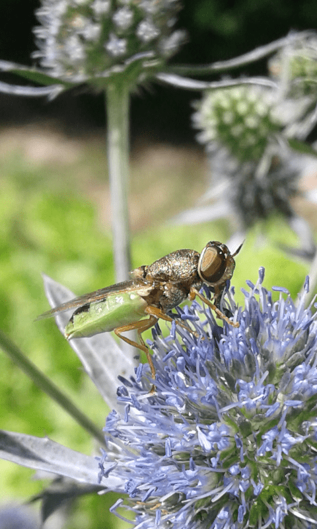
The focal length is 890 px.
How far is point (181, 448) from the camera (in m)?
0.052
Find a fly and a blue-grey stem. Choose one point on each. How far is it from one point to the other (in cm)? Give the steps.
Fly: at (150, 294), depth ≈ 5.5 cm
Blue-grey stem: at (119, 173), depth ≈ 6.7 cm
Offset across the image ≈ 0.9 cm
Depth offset = 6.7 − 5.5 = 1.2 cm
Straight-line distance = √(offset across the image² + depth offset²) = √(0.9² + 1.2²) = 1.5 cm
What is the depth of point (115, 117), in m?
0.067
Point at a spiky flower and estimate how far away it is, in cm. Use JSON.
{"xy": [238, 120], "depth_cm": 9.0}
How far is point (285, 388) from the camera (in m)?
0.052
